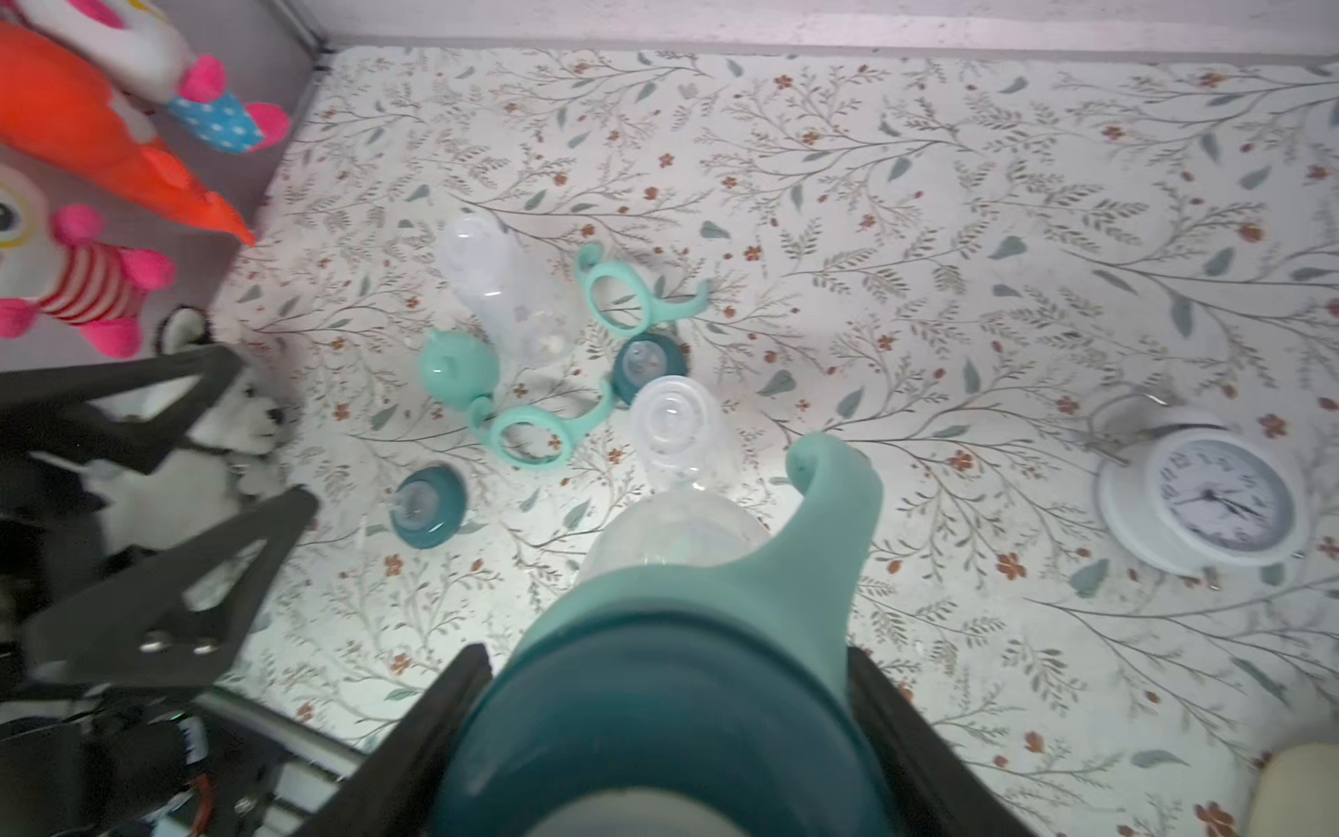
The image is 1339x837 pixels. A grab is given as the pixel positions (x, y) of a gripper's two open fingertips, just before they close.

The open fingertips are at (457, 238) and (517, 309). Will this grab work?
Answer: Yes

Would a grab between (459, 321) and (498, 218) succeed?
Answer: Yes

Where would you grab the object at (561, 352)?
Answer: [[449, 312], [530, 236]]

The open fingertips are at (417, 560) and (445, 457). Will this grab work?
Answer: Yes

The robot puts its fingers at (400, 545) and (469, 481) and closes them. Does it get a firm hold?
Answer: Yes

